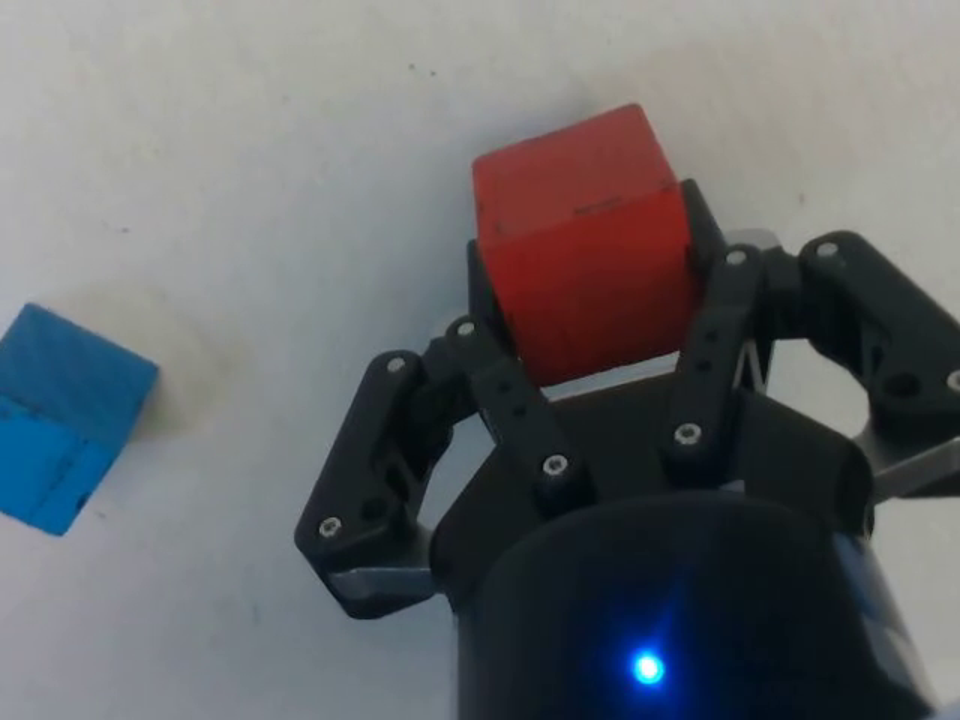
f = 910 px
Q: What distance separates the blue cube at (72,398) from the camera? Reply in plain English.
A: Relative to the camera, the blue cube at (72,398) sits at a depth of 30.5 cm.
